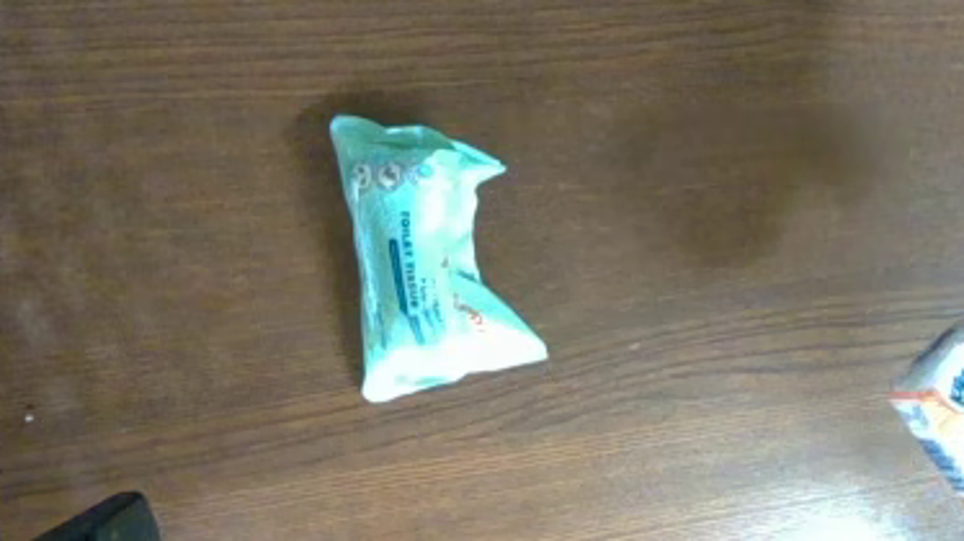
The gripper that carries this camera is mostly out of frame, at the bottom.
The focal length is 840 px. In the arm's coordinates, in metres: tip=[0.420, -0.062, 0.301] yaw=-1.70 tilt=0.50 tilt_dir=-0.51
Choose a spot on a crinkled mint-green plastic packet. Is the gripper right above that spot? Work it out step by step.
Crinkled mint-green plastic packet: pixel (444, 331)
Spot straight below the gripper: (455, 319)
Offset right in the image ≈ -0.003 m
Offset up in the image ≈ -0.004 m
Image right, in the arm's axes = (cos(yaw), sin(yaw)) = (cos(-1.70), sin(-1.70)) = (-0.129, -0.992)
Image up, in the arm's axes = (-sin(yaw), cos(yaw)) = (0.992, -0.129)
Move = offset right × image right + offset up × image up = -0.003 × (-0.129, -0.992) + (-0.004) × (0.992, -0.129) = (-0.004, 0.003) m
Target = tip + move = (0.420, -0.062) + (-0.004, 0.003) = (0.416, -0.059) m
Distance to move = √((-0.004)² + 0.003²) = 0.005 m
Lined up (within 0.02 m)? 0.005 < 0.02, so yes
